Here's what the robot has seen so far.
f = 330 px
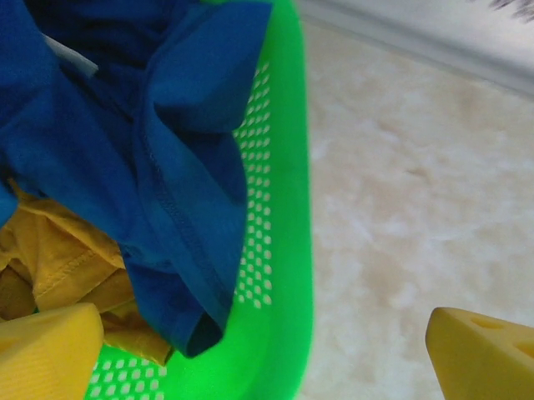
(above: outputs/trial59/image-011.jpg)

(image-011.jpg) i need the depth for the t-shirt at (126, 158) 16.2 cm.
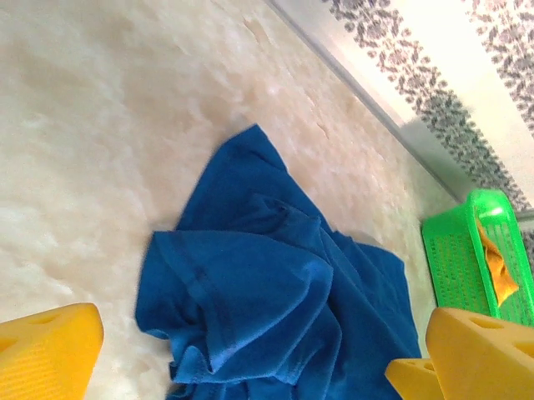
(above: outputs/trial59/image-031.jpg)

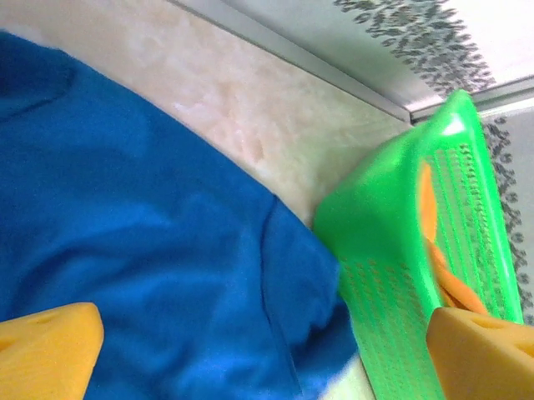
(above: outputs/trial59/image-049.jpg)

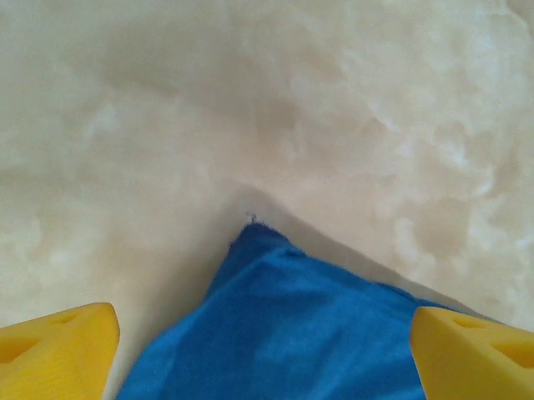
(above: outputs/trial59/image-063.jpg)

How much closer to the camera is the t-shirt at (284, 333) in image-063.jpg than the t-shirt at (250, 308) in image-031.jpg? 8.7 cm.
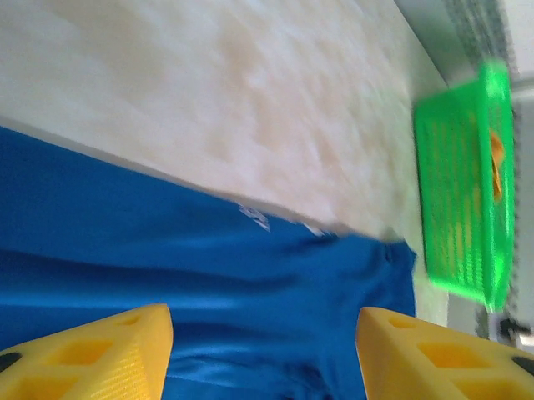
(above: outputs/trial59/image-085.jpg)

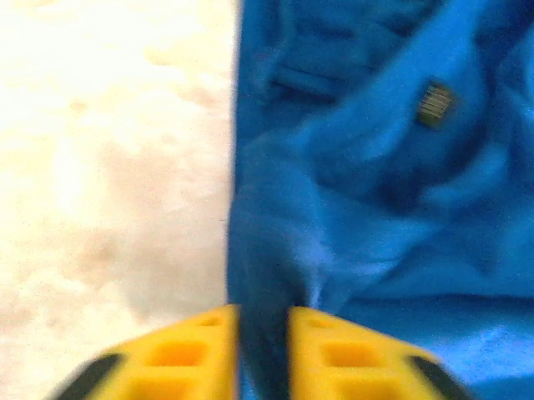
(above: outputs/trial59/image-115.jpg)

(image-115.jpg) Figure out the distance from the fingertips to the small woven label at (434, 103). 13.8 cm.
